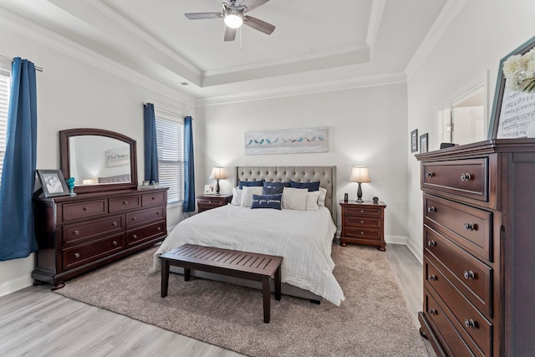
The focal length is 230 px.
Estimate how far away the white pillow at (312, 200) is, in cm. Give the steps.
Edges: (312, 191), (312, 210)
Real size ≈ 31.0 cm
Size in pixels = 210 - 191 = 19 px
Depth = focal length · real size / size in pixels = 230 · 31.0 / 19 = 375.3 cm
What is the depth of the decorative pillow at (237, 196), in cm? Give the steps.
Edges: (238, 187), (235, 205)
Real size ≈ 34.7 cm
Size in pixels = √((238 - 235)² + (205 - 187)²) = 18 px
Depth = focal length · real size / size in pixels = 230 · 34.7 / 18 = 443.4 cm
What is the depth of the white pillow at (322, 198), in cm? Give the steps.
Edges: (323, 188), (320, 207)
Real size ≈ 35.2 cm
Size in pixels = √((323 - 320)² + (207 - 188)²) = 19 px
Depth = focal length · real size / size in pixels = 230 · 35.2 / 19 = 426.1 cm
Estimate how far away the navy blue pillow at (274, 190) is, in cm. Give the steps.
Edges: (262, 190), (283, 190)
Real size ≈ 36.1 cm
Size in pixels = 283 - 262 = 21 px
Depth = focal length · real size / size in pixels = 230 · 36.1 / 21 = 395.4 cm
